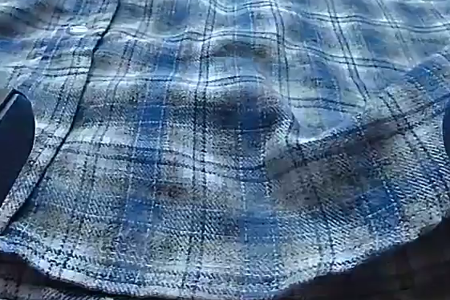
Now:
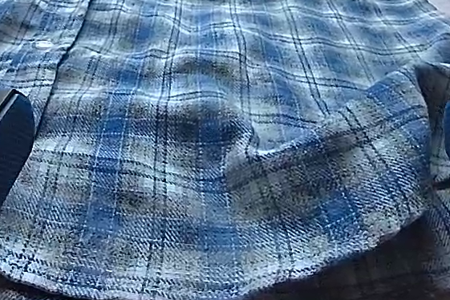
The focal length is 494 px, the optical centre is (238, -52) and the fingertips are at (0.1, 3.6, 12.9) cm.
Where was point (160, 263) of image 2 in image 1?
[200, 256]
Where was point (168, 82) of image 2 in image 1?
[206, 66]
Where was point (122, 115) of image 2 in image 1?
[159, 103]
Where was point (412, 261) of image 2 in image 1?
out of view
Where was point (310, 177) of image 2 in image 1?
[350, 166]
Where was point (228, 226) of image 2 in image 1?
[268, 217]
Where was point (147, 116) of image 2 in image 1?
[186, 103]
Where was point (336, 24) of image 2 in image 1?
[374, 1]
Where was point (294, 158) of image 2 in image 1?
[335, 146]
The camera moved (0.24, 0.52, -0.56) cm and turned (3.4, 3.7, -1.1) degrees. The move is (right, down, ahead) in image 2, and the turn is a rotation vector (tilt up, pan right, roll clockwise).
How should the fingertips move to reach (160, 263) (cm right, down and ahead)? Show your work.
Match in image 1: (200, 256)
Lens distortion: too large to triangulate
Depth by eye: about 13.6 cm
Right of the camera: about -2.6 cm
Down from the camera: about 10.3 cm
Offset = (right, down, depth) - fingertips = (-2.6, 10.3, 13.6) - (0.1, 3.6, 12.9) = (-2.7, 6.7, 0.7) cm
Between the fingers? no
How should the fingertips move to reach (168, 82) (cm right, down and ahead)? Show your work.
Match in image 1: (206, 66)
Lens distortion: too large to triangulate
Depth by eye: about 24.8 cm
Right of the camera: about -3.6 cm
Down from the camera: about 6.9 cm
Offset = (right, down, depth) - fingertips = (-3.6, 6.9, 24.8) - (0.1, 3.6, 12.9) = (-3.7, 3.3, 11.9) cm
Between the fingers? no
